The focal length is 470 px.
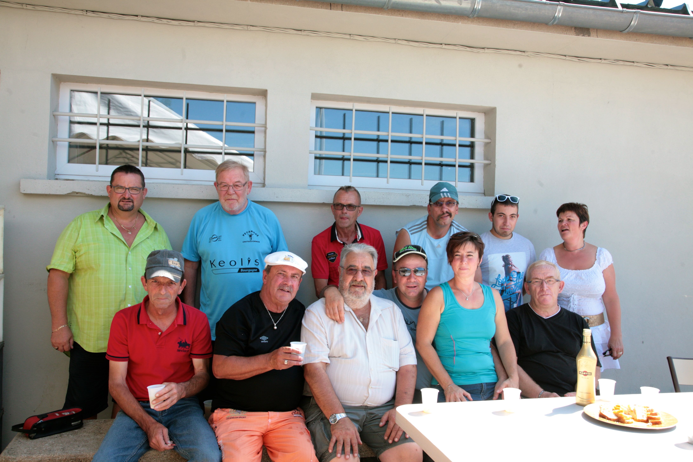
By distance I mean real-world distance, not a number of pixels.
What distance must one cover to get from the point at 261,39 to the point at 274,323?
2.40 metres

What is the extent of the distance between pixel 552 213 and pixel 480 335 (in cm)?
199

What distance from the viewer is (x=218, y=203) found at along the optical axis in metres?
3.47

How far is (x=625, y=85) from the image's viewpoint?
439 centimetres

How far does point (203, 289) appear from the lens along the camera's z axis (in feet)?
11.0

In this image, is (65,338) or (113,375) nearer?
(113,375)

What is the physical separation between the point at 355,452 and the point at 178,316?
3.94 ft

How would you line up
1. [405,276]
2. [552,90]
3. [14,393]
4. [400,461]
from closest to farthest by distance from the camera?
[400,461]
[405,276]
[14,393]
[552,90]

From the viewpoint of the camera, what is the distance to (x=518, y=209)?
3.84 meters

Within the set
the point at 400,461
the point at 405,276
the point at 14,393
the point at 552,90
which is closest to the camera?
the point at 400,461

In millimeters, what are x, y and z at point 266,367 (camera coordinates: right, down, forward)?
(-424, 719, 2459)

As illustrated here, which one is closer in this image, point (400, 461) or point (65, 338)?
point (400, 461)

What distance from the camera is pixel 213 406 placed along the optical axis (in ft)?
8.63

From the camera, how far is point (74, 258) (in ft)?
10.2

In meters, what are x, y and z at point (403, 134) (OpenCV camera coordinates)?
(0.52, -0.86, 4.19)

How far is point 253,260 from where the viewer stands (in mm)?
3285

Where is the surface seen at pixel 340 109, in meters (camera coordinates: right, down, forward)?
(-0.05, -1.08, 4.12)

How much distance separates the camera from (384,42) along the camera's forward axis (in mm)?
3973

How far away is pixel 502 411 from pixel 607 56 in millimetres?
3732

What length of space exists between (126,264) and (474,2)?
10.1ft

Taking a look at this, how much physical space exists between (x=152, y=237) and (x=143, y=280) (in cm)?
72

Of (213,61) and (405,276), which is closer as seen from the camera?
(405,276)

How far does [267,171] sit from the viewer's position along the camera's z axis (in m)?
3.82
